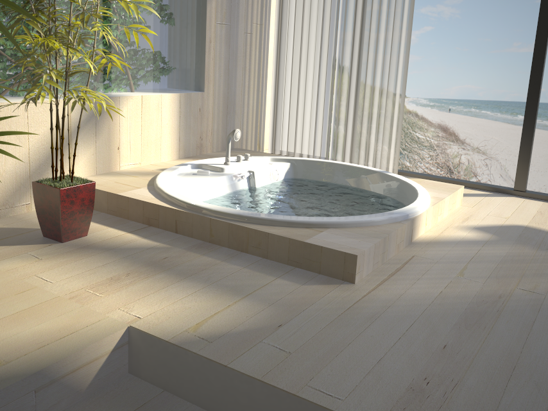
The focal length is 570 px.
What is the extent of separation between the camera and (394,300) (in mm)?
2211

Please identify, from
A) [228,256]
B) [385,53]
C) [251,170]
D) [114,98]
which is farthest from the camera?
[385,53]

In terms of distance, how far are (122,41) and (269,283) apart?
1.96 m

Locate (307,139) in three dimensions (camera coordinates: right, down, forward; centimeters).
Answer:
(28, -55, 473)

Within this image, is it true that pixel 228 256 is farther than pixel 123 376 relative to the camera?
Yes

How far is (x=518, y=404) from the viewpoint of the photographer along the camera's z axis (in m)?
1.60

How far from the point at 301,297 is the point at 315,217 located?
0.57 metres

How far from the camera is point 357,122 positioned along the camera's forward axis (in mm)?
4435

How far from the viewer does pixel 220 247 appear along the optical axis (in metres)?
2.68

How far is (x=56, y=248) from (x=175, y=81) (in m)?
1.73

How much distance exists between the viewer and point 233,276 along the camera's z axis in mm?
2358

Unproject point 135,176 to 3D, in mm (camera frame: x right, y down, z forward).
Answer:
(-838, -180, 3440)

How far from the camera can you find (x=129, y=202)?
117 inches

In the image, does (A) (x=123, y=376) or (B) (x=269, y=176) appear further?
(B) (x=269, y=176)

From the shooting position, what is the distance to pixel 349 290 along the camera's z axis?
2.28 metres

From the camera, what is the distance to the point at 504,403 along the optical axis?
1599mm

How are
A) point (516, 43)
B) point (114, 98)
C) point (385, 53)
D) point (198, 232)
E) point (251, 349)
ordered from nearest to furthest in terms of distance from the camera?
point (251, 349) < point (198, 232) < point (114, 98) < point (385, 53) < point (516, 43)

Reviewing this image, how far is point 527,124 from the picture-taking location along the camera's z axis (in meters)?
3.88

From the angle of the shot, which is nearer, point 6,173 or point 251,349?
point 251,349

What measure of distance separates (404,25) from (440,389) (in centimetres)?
308

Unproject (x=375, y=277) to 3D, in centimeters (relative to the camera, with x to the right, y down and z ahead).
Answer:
(43, 30, 242)

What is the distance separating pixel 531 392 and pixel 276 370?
0.73 m

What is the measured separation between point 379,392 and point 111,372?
864 mm
